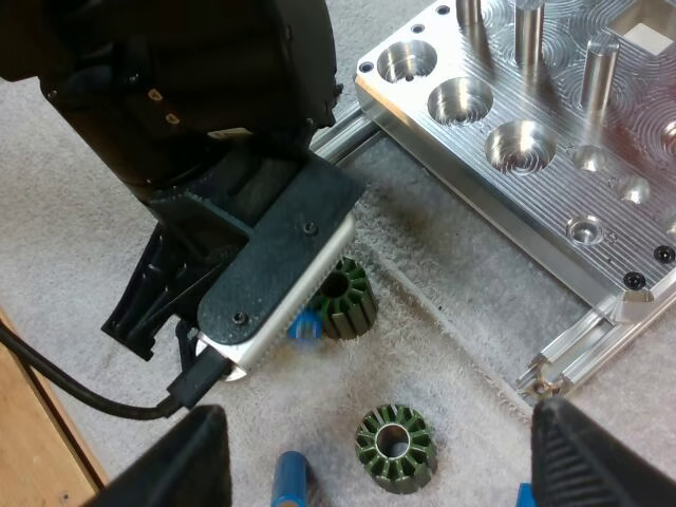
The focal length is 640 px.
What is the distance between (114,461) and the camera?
1.326 ft

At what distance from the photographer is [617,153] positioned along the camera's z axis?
0.369 metres

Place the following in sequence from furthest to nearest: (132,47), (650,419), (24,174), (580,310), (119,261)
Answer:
(24,174), (119,261), (580,310), (650,419), (132,47)

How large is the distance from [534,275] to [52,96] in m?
0.289

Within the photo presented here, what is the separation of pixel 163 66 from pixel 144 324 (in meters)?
0.125

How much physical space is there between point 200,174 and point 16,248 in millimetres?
307

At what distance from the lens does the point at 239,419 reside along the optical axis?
40.1cm

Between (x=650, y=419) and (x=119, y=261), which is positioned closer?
(x=650, y=419)

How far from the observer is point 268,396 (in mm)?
404

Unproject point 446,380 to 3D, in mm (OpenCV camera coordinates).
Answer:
(60, 70, 386)

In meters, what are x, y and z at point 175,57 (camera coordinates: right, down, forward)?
(-0.060, -0.072, 0.227)

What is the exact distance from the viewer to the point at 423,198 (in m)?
0.450

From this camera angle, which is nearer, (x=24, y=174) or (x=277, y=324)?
(x=277, y=324)

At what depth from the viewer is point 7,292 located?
0.485m

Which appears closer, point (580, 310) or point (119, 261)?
point (580, 310)

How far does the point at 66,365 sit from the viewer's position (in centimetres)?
44.4

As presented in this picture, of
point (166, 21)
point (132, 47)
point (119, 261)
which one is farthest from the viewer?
point (119, 261)

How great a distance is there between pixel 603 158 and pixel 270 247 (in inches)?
8.64

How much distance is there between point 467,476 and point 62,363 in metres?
0.280

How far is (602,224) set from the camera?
350mm

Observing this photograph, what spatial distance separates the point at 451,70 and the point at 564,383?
21.1 cm

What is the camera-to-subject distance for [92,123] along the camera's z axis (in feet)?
0.815

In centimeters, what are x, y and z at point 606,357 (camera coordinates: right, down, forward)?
(14.2, 5.1, 35.4)
